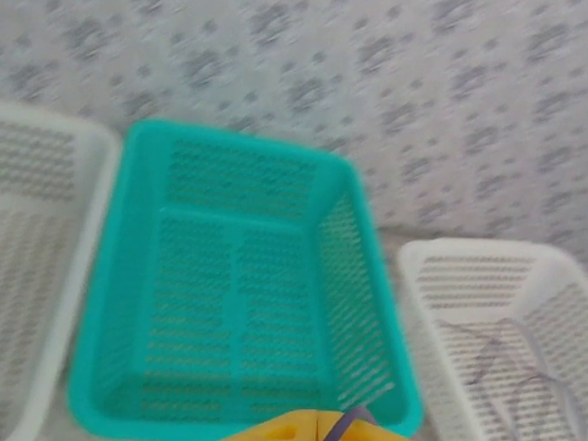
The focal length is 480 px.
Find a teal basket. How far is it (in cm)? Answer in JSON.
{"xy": [238, 303], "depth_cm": 52.1}
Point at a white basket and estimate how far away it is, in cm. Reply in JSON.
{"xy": [14, 178], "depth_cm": 50.4}
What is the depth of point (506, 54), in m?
0.52
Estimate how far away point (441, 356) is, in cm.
42.9
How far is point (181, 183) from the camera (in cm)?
56.4
